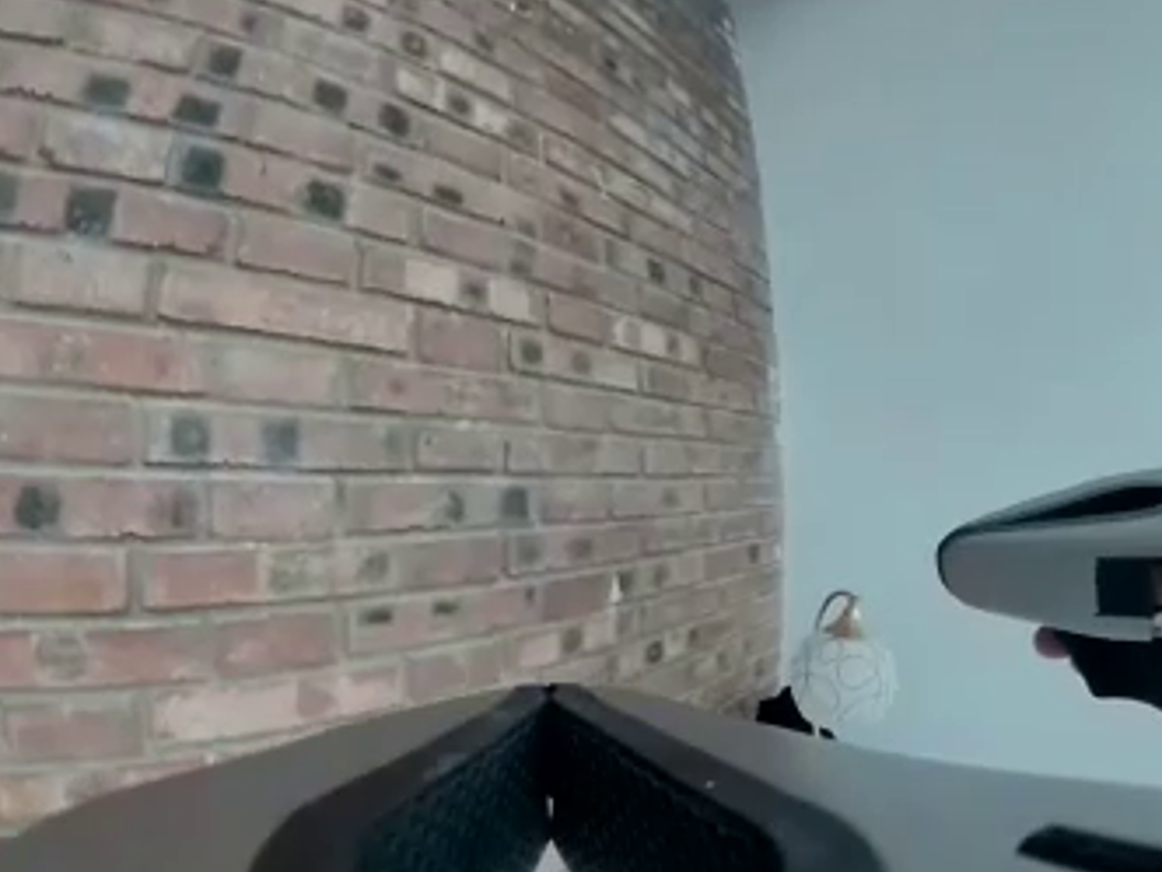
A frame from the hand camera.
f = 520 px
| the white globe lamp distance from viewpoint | 53.0cm. |
